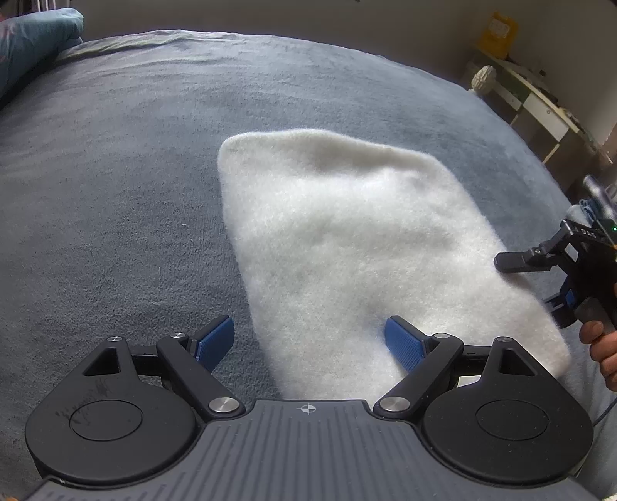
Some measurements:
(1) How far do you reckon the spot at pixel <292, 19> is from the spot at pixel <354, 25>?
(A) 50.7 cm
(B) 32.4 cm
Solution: B
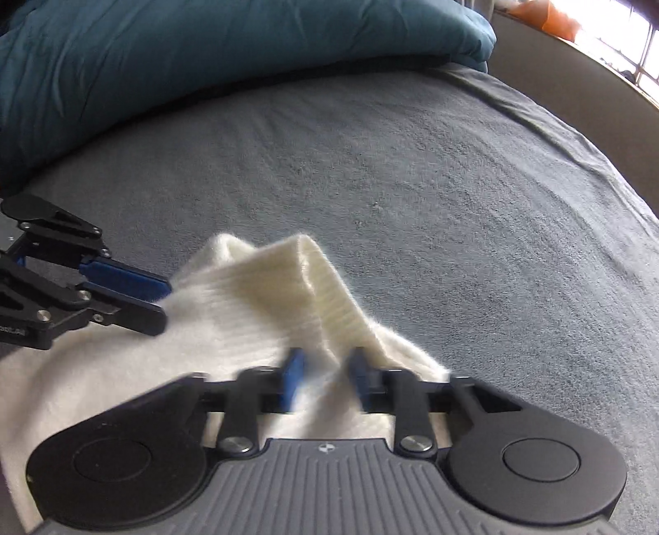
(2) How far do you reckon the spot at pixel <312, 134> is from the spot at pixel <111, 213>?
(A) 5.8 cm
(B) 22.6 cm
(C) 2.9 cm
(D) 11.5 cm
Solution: B
